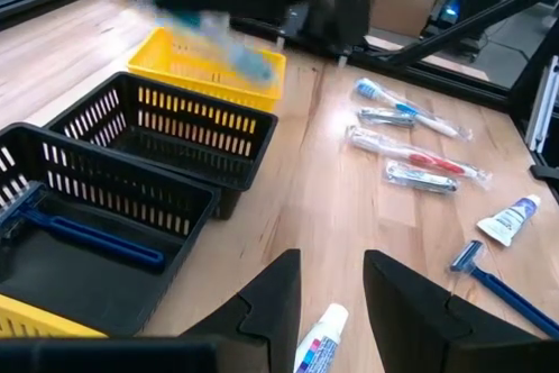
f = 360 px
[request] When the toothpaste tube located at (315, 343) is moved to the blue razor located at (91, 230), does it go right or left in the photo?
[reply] left
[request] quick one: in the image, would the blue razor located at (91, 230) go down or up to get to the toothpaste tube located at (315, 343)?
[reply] down
